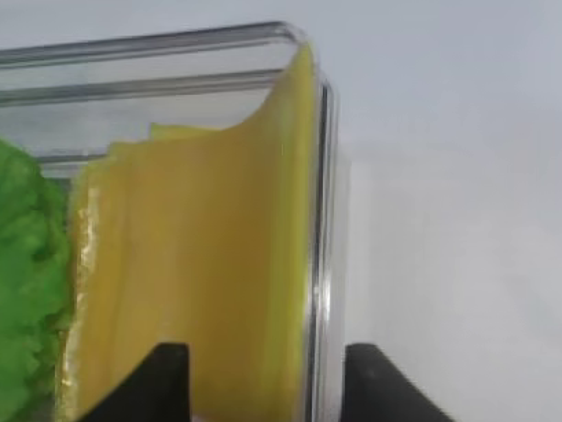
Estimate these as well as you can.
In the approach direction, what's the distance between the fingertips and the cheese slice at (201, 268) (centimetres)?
7 centimetres
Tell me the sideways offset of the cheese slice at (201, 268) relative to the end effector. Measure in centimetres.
left: 2 centimetres
